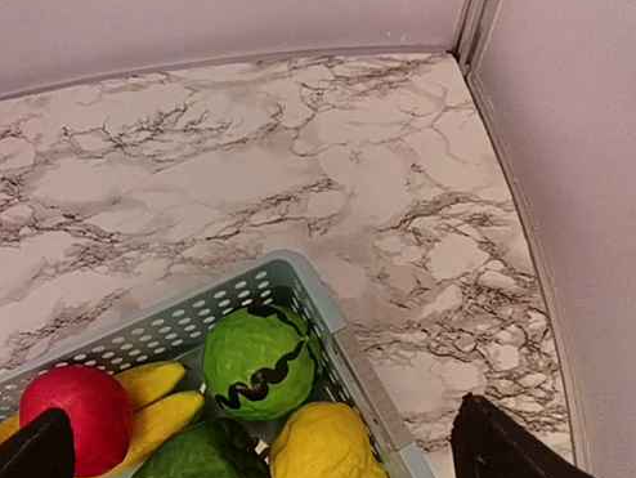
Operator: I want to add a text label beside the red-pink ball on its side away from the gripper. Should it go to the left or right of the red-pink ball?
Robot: left
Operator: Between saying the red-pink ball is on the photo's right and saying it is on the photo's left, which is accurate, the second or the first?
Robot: the second
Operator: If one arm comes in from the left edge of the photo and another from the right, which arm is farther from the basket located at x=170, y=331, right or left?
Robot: right
